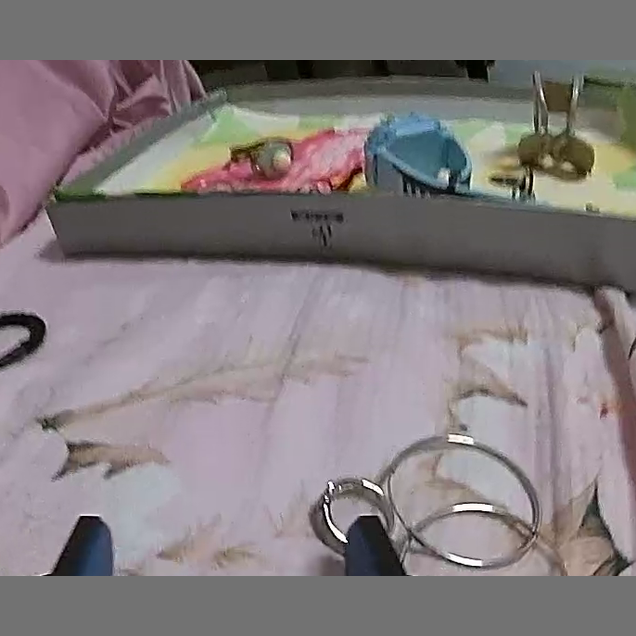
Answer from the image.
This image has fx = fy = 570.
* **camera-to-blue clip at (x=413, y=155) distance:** 11.9 inches
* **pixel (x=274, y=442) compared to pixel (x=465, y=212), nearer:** pixel (x=274, y=442)
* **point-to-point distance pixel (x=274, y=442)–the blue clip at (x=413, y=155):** 8.0 inches
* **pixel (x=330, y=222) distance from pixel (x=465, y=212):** 2.3 inches
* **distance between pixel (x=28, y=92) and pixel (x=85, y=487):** 32.2 inches
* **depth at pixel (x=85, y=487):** 5.3 inches
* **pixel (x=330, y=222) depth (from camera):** 9.7 inches
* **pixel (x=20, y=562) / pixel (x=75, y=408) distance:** 2.4 inches
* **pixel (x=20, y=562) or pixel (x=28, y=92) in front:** pixel (x=20, y=562)
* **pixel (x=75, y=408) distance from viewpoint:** 6.6 inches
